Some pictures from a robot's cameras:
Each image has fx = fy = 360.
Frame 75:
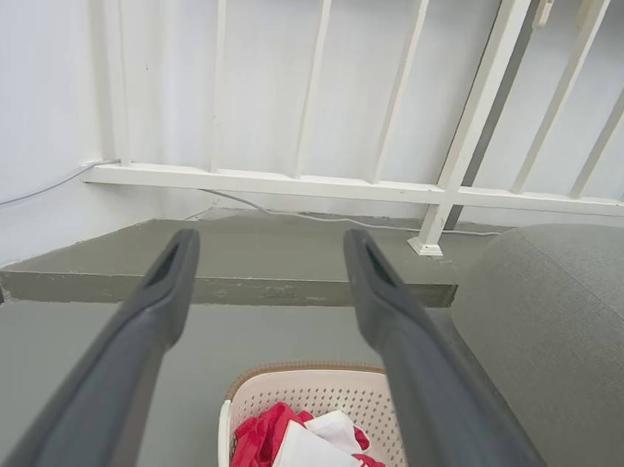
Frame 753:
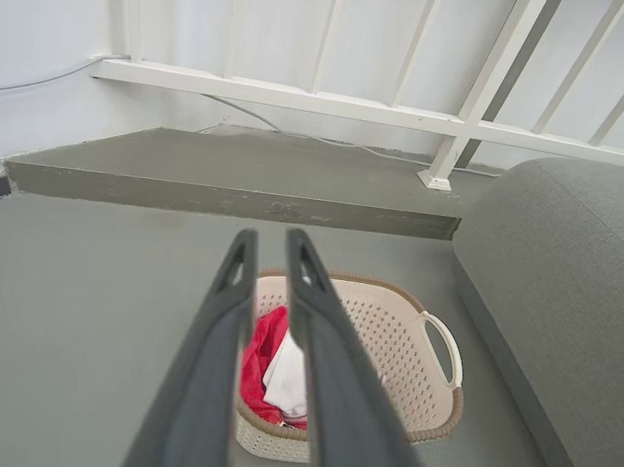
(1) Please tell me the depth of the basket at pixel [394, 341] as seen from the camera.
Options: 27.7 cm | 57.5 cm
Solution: 57.5 cm
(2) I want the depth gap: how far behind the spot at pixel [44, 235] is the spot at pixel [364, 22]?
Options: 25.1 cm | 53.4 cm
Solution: 25.1 cm
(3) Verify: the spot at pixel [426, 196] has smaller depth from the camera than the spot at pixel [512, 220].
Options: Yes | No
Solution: No
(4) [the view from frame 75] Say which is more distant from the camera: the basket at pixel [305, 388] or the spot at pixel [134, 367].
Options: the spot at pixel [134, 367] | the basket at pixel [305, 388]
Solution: the basket at pixel [305, 388]
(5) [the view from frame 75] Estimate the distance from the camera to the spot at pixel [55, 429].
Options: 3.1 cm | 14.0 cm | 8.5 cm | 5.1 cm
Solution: 5.1 cm
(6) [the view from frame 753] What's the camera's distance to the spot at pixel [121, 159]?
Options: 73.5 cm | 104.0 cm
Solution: 73.5 cm
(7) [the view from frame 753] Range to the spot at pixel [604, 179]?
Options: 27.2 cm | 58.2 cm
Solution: 58.2 cm
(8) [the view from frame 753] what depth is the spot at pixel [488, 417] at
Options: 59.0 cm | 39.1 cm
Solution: 59.0 cm
